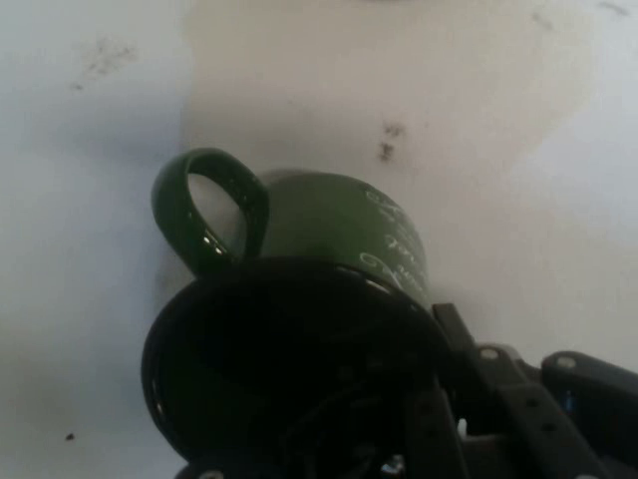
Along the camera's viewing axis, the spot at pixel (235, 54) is 9.1 inches out.
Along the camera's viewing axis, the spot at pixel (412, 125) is 9.2 inches out.
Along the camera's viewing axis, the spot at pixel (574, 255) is 9.6 inches out.
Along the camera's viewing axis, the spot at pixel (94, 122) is 9.5 inches out.
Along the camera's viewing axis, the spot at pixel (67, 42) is 9.2 inches out.
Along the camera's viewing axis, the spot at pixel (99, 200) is 9.8 inches out.
